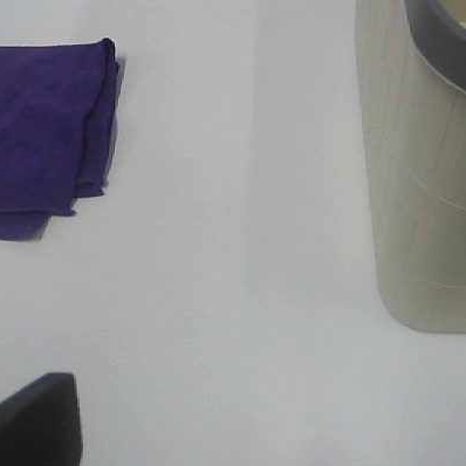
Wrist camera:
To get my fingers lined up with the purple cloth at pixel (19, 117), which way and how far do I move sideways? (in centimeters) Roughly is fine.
Left 20 cm.
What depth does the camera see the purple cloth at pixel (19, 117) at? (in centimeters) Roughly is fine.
44 cm.
